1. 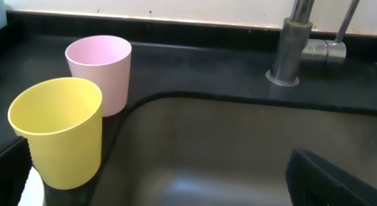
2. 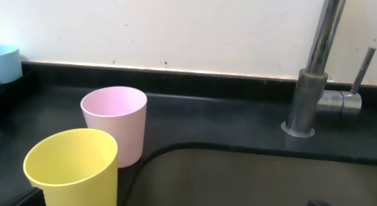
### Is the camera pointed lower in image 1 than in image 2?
yes

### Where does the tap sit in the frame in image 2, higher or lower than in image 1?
lower

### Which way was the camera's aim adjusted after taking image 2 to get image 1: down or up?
down

